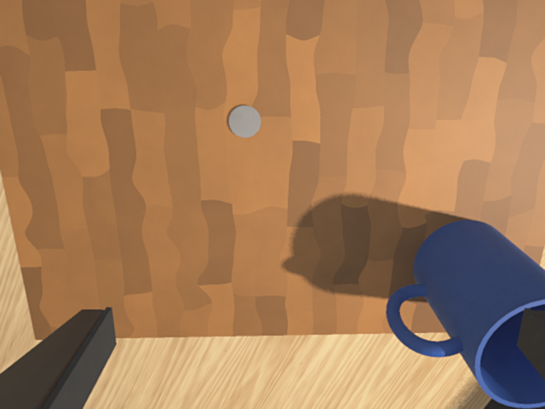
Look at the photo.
Tell me how far into the scene the coin at (244, 121) sits, measured from the camera. Reply in plain English. Answer: 33.2 centimetres from the camera.
What's the range from the camera to the point at (465, 43)? Reply in plain English. Answer: The point at (465, 43) sits about 32.1 centimetres away.
Estimate the real-world distance between the coin at (244, 121) and the mug at (475, 304). Reply in plain English. Answer: Around 19.2 centimetres.
Give me the range from the camera to the mug at (475, 304). Reply in plain English. Answer: I'd estimate 28.7 centimetres.
